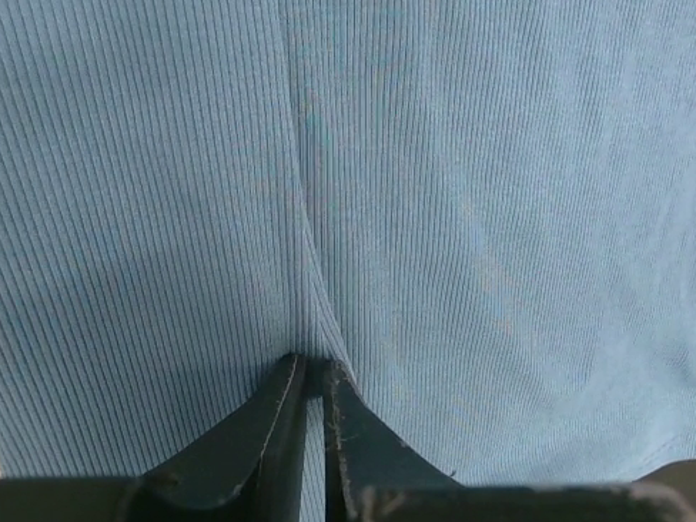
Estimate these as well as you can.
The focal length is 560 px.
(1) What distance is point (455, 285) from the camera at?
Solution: Depth: 16.6 cm.
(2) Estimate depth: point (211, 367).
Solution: About 14.0 cm.
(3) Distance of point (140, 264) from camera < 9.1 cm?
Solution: No
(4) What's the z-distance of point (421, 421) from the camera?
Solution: Looks like 18.4 cm.
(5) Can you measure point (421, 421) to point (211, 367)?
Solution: They're about 7.8 cm apart.
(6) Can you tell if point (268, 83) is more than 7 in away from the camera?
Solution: No
